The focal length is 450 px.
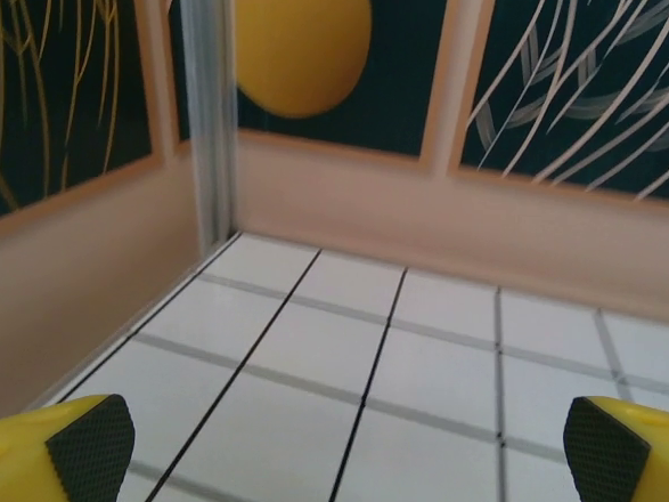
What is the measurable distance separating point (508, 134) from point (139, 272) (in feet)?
1.286

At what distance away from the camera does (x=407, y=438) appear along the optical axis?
30.8 centimetres

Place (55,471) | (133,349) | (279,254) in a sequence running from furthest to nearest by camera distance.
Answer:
(279,254) > (133,349) > (55,471)

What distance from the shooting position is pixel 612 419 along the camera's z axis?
77 mm

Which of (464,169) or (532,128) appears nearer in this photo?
(532,128)

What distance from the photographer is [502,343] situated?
0.402 metres

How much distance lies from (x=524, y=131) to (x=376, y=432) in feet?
1.046

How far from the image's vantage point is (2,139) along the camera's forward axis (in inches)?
11.76

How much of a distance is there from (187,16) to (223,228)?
0.241m

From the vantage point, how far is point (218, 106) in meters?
0.504

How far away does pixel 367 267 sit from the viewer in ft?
1.638

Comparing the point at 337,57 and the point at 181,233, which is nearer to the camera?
the point at 337,57

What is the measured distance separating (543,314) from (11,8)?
0.495 metres

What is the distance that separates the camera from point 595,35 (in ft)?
1.279

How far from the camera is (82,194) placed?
0.372 meters

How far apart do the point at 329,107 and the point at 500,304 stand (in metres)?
0.274

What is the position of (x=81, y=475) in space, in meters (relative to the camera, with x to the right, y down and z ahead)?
(-0.044, 0.039, 0.078)

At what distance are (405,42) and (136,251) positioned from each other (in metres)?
0.332

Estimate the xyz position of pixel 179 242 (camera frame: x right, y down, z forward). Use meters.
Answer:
(-0.175, -0.010, 0.512)

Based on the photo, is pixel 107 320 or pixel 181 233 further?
pixel 181 233

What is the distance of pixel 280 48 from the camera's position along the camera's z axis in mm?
476

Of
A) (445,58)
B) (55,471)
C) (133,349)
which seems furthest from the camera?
(445,58)

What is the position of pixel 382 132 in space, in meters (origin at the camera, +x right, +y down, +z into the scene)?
(0.051, -0.126, 0.483)
